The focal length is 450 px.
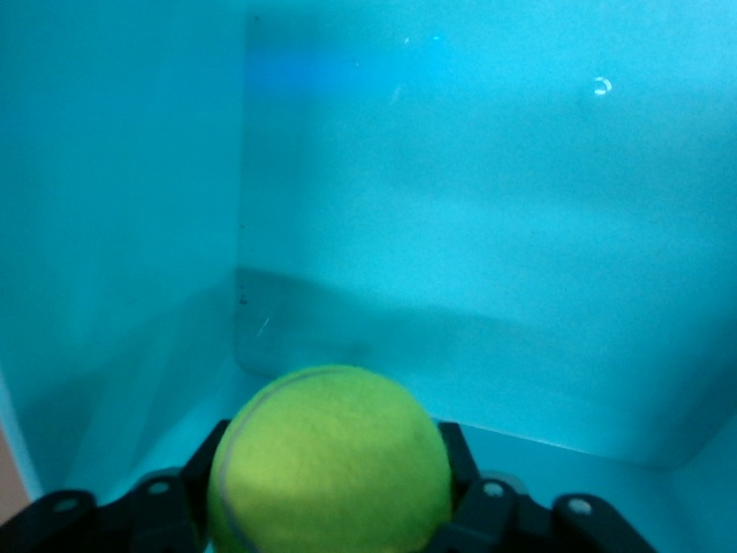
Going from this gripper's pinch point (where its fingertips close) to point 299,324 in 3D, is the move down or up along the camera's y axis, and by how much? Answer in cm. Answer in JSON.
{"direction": "up", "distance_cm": 3.9}

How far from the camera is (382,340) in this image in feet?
0.648

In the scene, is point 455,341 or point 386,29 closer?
point 386,29

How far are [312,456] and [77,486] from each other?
63 millimetres

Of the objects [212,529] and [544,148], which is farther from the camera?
[544,148]

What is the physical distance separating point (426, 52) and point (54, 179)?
4.23 inches

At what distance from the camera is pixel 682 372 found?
0.603 feet

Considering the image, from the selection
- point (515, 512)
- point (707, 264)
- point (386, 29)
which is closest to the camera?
point (515, 512)

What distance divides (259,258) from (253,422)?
7.4 centimetres

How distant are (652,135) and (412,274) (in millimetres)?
93

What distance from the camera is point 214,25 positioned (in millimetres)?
123

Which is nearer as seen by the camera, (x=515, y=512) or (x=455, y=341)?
(x=515, y=512)

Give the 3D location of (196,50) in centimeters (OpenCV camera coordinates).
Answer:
(-4.6, -6.1, 11.7)

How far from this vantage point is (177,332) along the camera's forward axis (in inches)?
5.88

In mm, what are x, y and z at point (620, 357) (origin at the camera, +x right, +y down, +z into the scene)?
(104, 33, 185)

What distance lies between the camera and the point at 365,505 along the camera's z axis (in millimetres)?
114

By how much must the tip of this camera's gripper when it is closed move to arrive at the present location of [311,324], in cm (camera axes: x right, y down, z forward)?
(-1.6, -3.9, 3.4)

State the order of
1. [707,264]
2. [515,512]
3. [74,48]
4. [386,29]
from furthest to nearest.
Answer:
[707,264], [386,29], [515,512], [74,48]

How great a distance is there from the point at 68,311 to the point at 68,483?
0.050 metres

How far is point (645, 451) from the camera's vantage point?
0.208 m

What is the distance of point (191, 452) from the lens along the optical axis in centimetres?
17.9

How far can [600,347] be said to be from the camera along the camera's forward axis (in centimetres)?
18.3

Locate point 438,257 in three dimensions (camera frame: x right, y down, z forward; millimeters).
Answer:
(26, -8, 173)

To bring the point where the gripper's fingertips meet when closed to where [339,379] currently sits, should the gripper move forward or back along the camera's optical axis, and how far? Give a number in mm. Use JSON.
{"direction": "back", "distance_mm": 21}

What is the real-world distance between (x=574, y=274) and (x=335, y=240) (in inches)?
3.64

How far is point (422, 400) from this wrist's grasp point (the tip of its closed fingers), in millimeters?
60

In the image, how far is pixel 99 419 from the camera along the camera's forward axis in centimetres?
11.9
